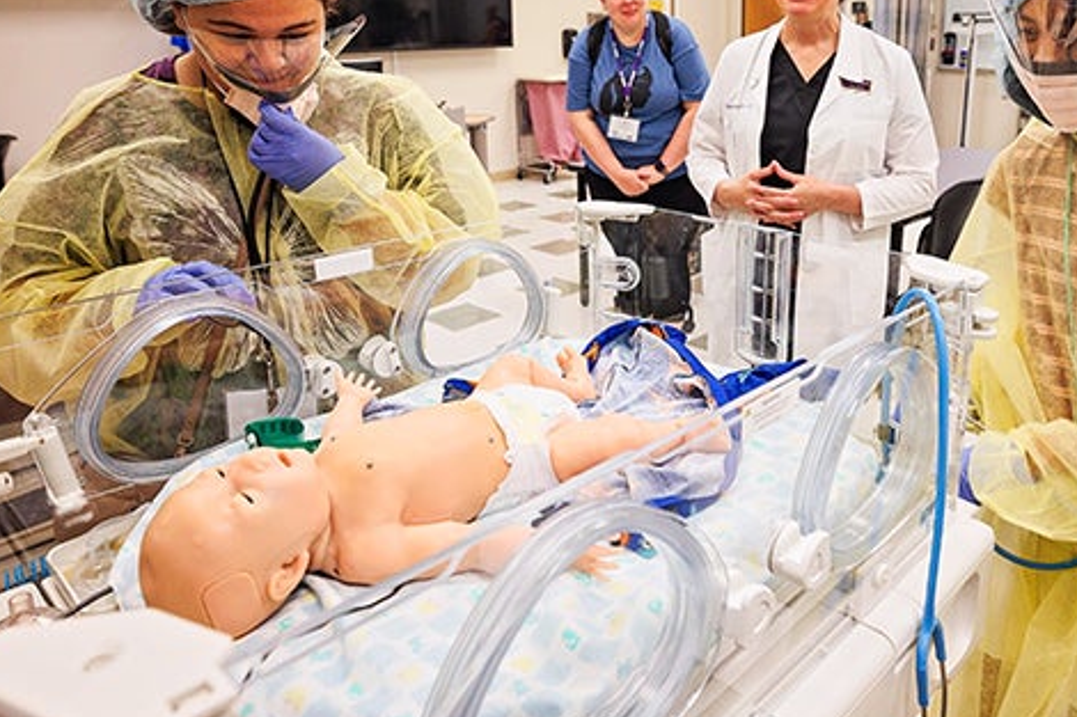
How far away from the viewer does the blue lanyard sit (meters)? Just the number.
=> 2.71
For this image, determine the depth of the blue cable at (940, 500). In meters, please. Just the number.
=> 0.99
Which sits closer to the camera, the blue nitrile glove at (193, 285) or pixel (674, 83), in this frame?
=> blue nitrile glove at (193, 285)
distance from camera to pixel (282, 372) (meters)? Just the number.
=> 1.32
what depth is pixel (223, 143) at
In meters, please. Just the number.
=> 1.33
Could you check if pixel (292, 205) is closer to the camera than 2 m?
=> Yes
